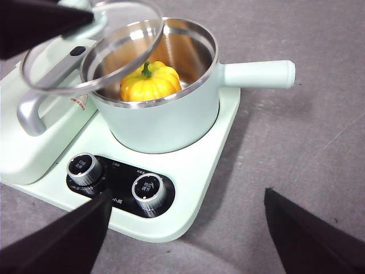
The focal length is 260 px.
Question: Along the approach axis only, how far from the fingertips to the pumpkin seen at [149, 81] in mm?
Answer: 208

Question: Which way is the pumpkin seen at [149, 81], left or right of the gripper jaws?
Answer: left

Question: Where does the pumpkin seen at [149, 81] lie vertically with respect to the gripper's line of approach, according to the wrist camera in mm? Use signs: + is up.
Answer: +21

